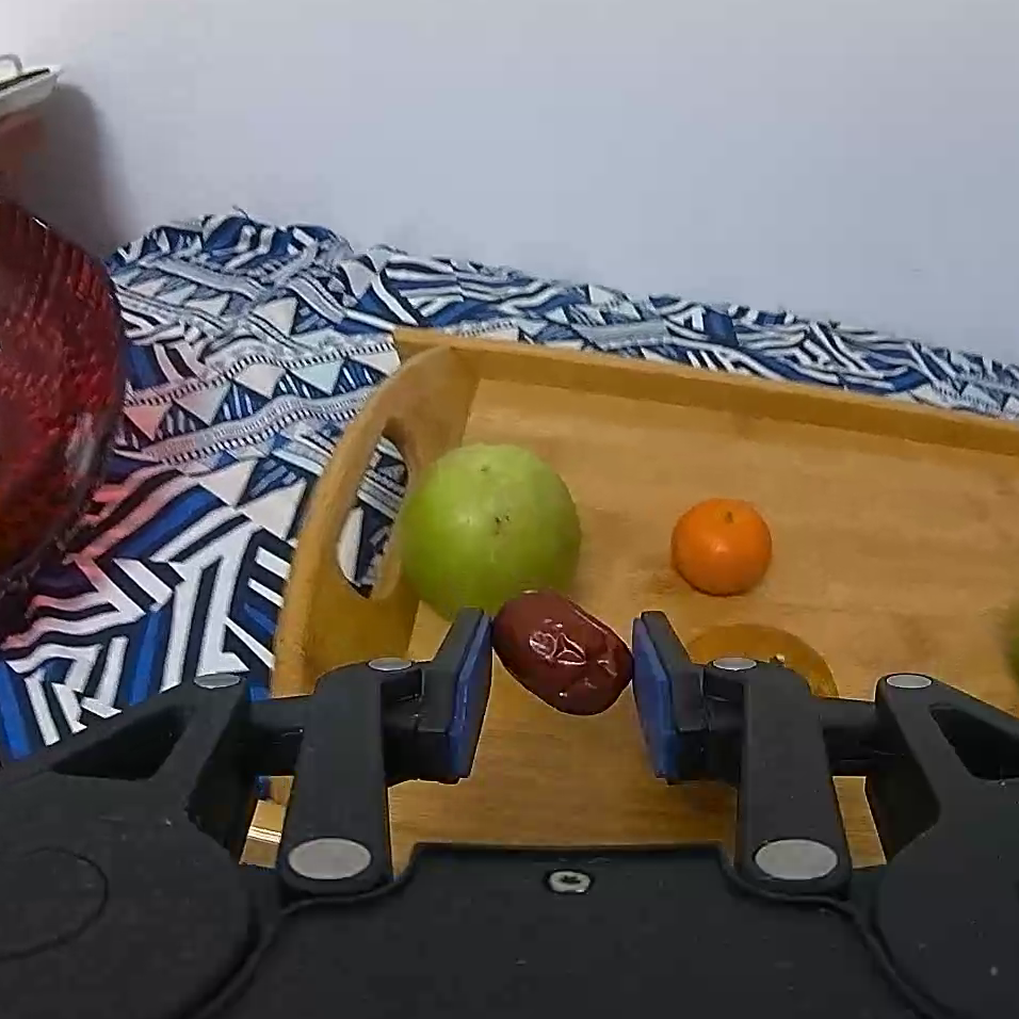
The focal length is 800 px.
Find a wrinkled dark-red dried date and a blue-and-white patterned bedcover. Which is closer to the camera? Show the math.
Wrinkled dark-red dried date: at (564, 652), depth ≈ 14.0 cm
Blue-and-white patterned bedcover: at (221, 405), depth ≈ 35.8 cm
Comparison: 14.0 < 35.8
Closer: wrinkled dark-red dried date
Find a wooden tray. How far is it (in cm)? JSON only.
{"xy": [786, 394], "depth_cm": 37.4}
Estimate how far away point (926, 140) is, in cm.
50.4
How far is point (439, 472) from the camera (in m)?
0.24
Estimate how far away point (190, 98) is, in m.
0.51
